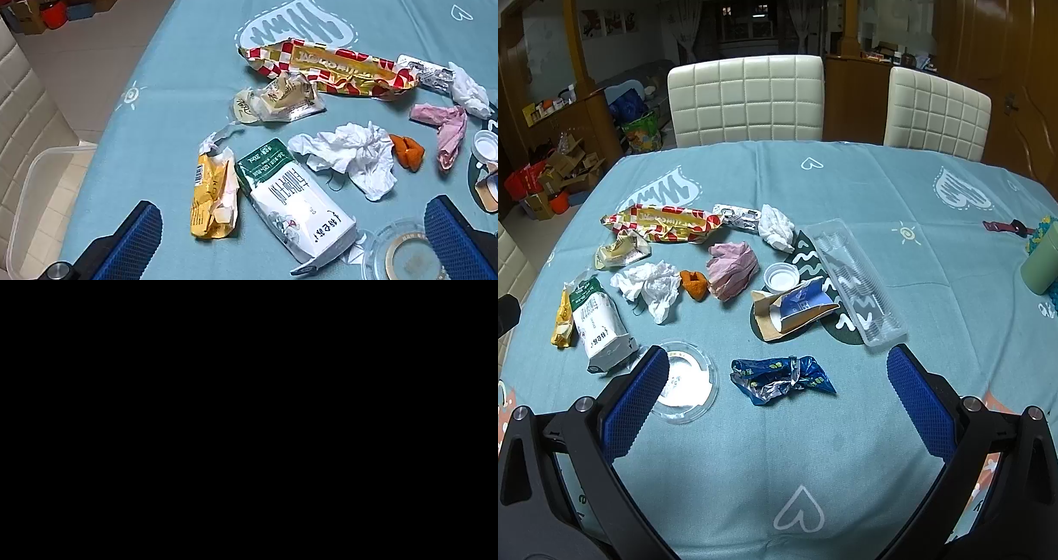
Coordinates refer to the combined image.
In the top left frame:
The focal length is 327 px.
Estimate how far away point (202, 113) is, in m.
0.35
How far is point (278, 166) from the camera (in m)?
0.27
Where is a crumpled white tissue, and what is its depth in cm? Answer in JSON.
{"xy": [354, 154], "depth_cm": 28.5}
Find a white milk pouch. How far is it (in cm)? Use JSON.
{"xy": [295, 207], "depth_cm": 23.9}
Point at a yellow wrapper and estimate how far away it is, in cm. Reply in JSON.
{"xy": [213, 199], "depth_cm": 26.6}
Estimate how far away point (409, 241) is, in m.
0.26
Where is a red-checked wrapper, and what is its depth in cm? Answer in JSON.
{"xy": [335, 69], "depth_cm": 38.2}
